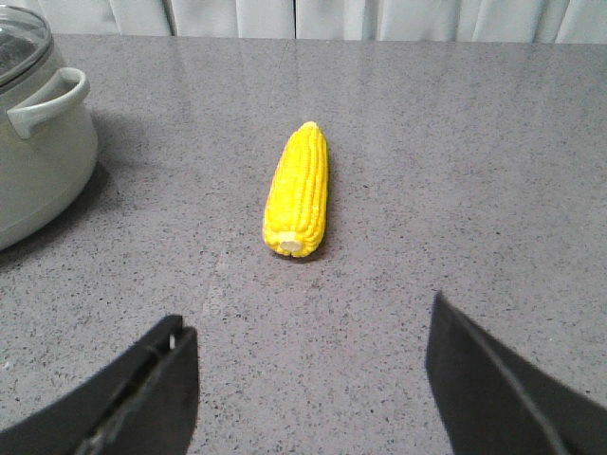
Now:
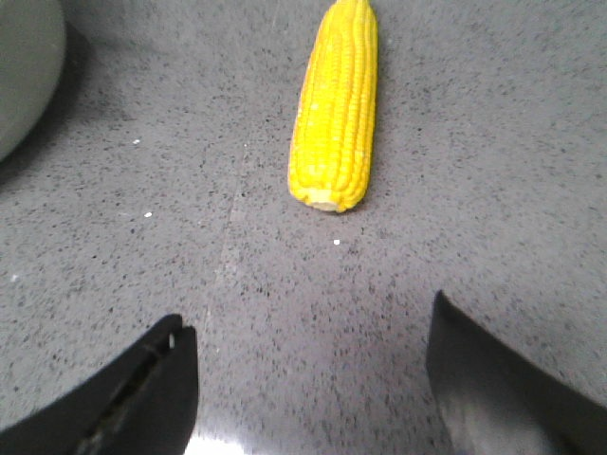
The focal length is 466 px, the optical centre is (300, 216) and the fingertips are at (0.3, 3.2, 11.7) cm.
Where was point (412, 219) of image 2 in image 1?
[360, 263]
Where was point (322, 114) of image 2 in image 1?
[288, 184]
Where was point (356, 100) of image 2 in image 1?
[312, 178]
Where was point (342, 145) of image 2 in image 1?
[302, 201]
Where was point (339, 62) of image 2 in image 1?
[299, 157]
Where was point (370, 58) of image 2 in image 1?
[322, 157]
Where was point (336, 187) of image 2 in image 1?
[298, 228]
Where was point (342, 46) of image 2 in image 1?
[301, 149]
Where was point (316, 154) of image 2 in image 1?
[284, 206]
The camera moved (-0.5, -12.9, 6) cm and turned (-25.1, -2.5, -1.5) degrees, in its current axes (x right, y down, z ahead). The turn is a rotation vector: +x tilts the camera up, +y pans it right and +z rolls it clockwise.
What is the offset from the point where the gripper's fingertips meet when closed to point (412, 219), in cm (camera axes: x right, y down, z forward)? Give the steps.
Same point in image 1: (360, 263)
Lens distortion: small
Without the rotation = (360, 263) rotated by (25.1, 2.5, 1.5) degrees = (386, 54)
Shift in y = 54 - 219 = -165 px
Pixels from centre = 54 - 216 = -162 px
Depth = (focal length · move down - pixels from centre · move ahead) / shift = (466 · (-12.9) - (-162) · 6) / (-165) = (-6011.4 - (-972)) / (-165) = -5039.4 / (-165) = 30.5 cm
Right of the camera = (x - centre x) · depth / focal length = (412 - 300) · 30.5 / 466 = 7.3 cm
Down from the camera = (y - centre y) · depth / focal length = (219 - 216) · 30.5 / 466 = 0.2 cm
Offset = (right, down, depth) - fingertips = (7.3, 0.2, 30.5) - (0.3, 3.2, 11.7) = (7.0, -3.0, 18.8) cm
Between the fingers? no
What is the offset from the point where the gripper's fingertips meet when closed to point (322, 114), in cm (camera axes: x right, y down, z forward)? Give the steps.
Same point in image 1: (288, 184)
Lens distortion: small
Without the rotation = (288, 184) rotated by (25.1, 2.5, 1.5) degrees = (312, -43)
Shift in y = -43 - 114 = -157 px
Pixels from centre = -43 - 216 = -259 px
Depth = (focal length · move down - pixels from centre · move ahead) / shift = (466 · (-12.9) - (-259) · 6) / (-157) = (-6011.4 - (-1554)) / (-157) = -4457.4 / (-157) = 28.4 cm
Right of the camera = (x - centre x) · depth / focal length = (322 - 300) · 28.4 / 466 = 1.3 cm
Down from the camera = (y - centre y) · depth / focal length = (114 - 216) · 28.4 / 466 = -6.2 cm
Offset = (right, down, depth) - fingertips = (1.3, -6.2, 28.4) - (0.3, 3.2, 11.7) = (1.0, -9.4, 16.7) cm
Between the fingers? no
